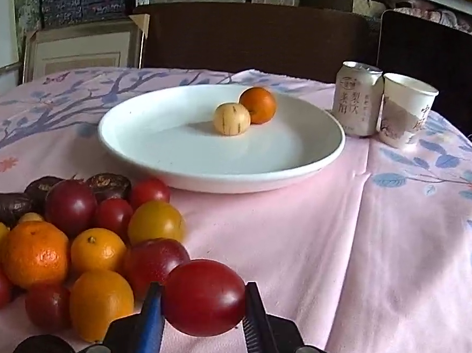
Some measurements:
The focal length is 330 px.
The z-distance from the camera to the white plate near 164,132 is 37.7 centimeters.
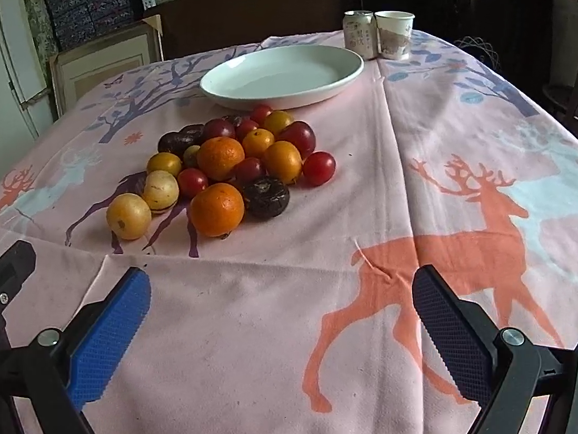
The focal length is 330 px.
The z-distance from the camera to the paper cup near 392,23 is 50.6 centimeters.
